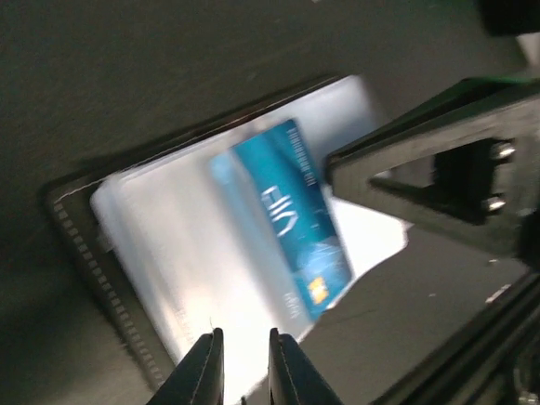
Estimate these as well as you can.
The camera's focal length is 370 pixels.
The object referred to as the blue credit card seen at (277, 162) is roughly 8.3 cm long.
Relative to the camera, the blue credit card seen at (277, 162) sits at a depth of 15.3 cm.
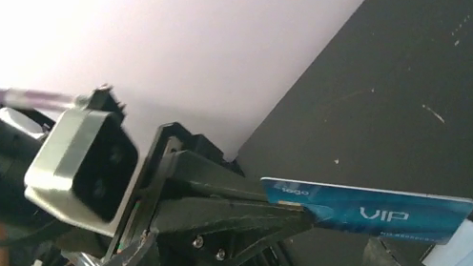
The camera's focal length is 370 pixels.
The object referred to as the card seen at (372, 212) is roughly 8.5 cm long.
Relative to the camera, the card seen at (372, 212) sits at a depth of 17.1 cm.
